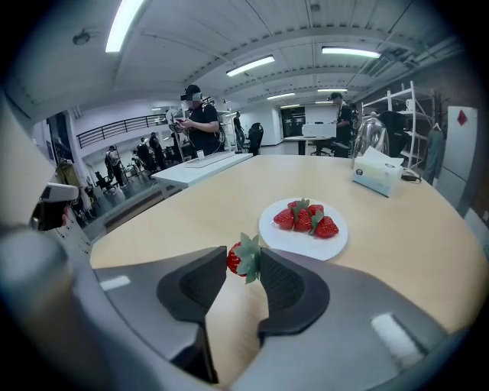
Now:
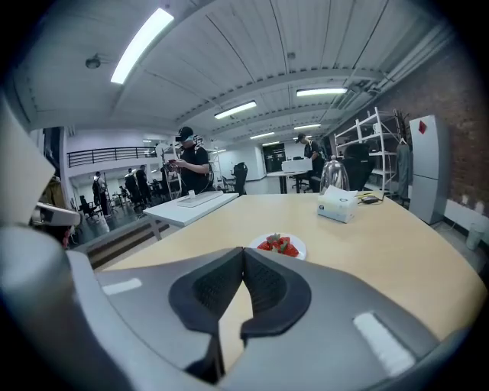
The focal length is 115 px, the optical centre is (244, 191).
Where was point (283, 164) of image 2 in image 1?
[304, 127]
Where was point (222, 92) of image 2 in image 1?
[234, 47]
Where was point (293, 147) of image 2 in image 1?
[314, 112]
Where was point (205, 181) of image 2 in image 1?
[215, 142]
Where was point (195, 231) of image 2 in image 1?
[199, 193]
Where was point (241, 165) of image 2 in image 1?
[257, 126]
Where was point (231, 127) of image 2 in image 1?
[245, 87]
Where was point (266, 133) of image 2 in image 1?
[285, 93]
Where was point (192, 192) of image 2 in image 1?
[200, 152]
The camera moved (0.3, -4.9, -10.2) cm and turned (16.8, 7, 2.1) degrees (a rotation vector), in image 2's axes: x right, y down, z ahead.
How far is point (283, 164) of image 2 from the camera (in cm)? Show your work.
Match in image 1: (304, 127)
Lens distortion: too large to triangulate
Depth by eye ≈ 242.9 cm
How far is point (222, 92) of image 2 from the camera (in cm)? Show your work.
Match in image 1: (234, 47)
Lens distortion: too large to triangulate
Depth by eye ≈ 222.8 cm
